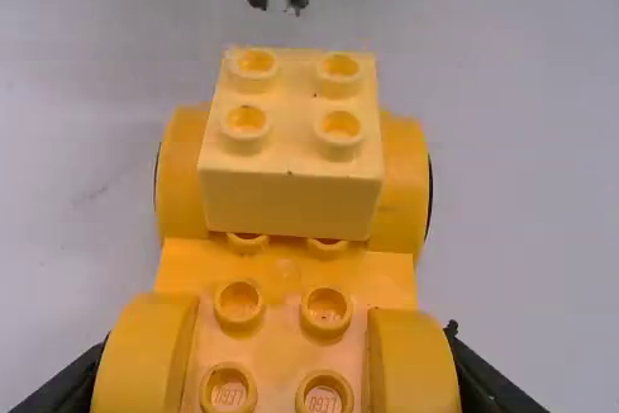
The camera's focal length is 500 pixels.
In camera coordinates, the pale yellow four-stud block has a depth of 3.5 inches.
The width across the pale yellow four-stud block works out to 1.3 inches.
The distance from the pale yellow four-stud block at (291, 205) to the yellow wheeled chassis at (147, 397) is 1.5 inches.
